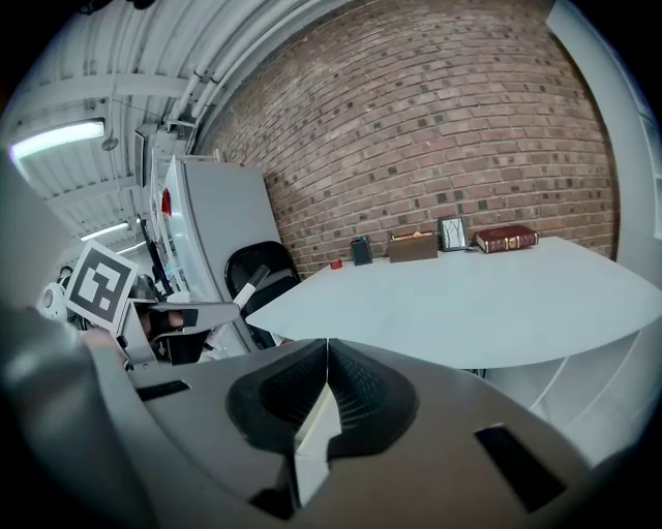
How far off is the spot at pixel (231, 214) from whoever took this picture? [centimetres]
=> About 73.8 centimetres
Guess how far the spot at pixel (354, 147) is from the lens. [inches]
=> About 26.9 inches
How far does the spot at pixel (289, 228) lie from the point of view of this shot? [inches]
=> About 41.7 inches
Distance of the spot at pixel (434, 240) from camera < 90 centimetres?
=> Yes
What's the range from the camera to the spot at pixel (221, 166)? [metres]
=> About 0.684 metres
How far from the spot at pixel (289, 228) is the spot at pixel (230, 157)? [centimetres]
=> About 99.7 centimetres
